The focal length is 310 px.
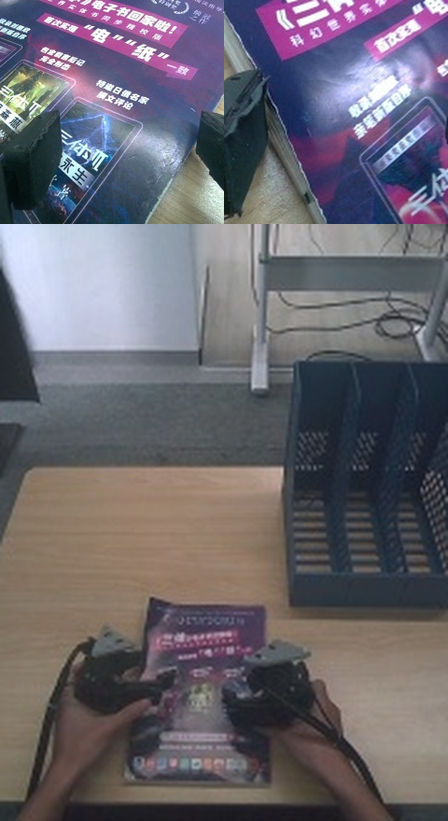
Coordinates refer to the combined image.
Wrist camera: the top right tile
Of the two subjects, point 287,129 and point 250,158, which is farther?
point 287,129

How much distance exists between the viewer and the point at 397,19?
139mm

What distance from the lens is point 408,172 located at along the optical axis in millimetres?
110

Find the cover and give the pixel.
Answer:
(378, 33)

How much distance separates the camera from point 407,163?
112 millimetres

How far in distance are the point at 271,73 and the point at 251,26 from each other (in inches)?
0.87

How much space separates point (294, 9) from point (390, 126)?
0.205 feet

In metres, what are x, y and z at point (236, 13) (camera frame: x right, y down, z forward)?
(-0.039, -0.039, 0.120)

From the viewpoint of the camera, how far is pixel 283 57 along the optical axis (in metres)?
0.118

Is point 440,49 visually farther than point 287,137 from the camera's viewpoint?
Yes

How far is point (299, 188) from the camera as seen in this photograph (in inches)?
4.21

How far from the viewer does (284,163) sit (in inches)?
4.34

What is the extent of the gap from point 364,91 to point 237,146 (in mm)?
58

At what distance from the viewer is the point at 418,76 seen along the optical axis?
12.9 cm

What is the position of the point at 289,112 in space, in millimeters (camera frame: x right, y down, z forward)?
(-17, 0, 110)

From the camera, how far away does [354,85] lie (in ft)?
0.394

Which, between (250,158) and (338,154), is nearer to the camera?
(250,158)

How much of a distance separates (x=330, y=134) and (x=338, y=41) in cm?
4.0
